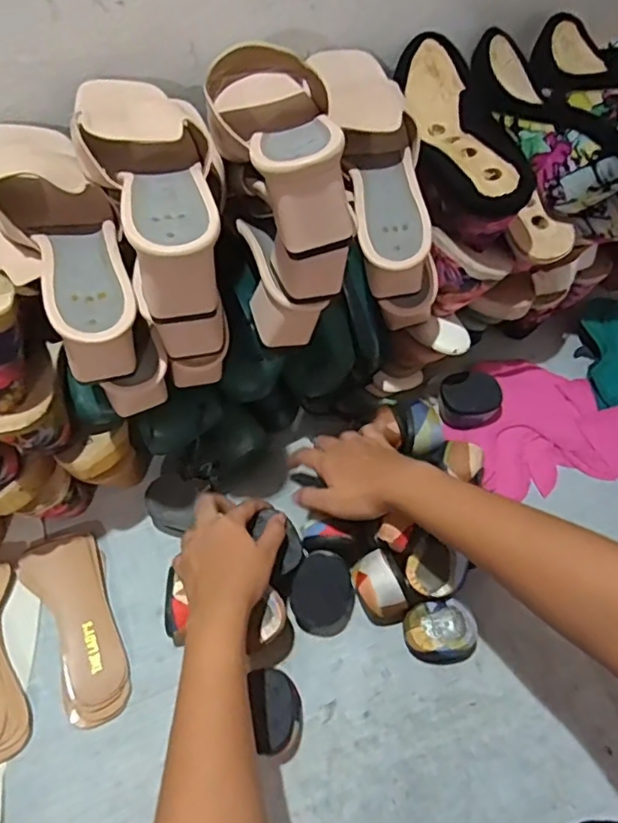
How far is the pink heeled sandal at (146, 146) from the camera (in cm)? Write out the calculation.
Endpoints: (84, 83), (211, 242)
Physical size ≈ 14.3 cm
Size in the image = sqrt((211 - 84)^2 + (242 - 83)^2) = 203 px
Focal length ≈ 600 px
Distance from the camera = focal length * physical size / size in the image = 600 * 14.3 / 203 = 42.3 cm
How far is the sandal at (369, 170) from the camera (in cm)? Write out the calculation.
Endpoints: (344, 48), (413, 295)
Physical size ≈ 22.3 cm
Size in the image = sqrt((413 - 344)^2 + (295 - 48)^2) = 256 px
Distance from the camera = focal length * physical size / size in the image = 600 * 22.3 / 256 = 52.3 cm
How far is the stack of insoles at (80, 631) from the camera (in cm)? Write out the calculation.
Endpoints: (49, 540), (109, 721)
Physical size ≈ 17.8 cm
Size in the image = sqrt((109 - 49)^2 + (721 - 540)^2) = 191 px
Distance from the camera = focal length * physical size / size in the image = 600 * 17.8 / 191 = 55.9 cm
